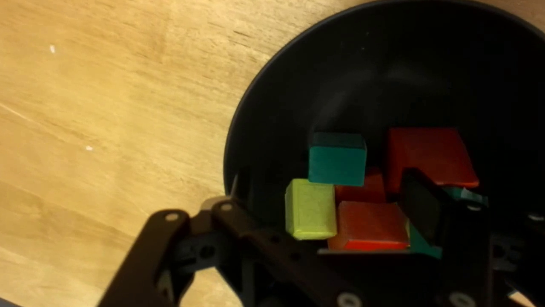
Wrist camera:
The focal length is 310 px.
If the teal block at (337,166) is towed to the right on screen, is it being pulled toward the larger red block at (432,156)? Format: JSON
Answer: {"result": "yes"}
If I want a cropped picture showing the larger red block at (432,156) without the yellow block at (314,208), should I cut from the right or left side? Format: JSON
Answer: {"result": "left"}
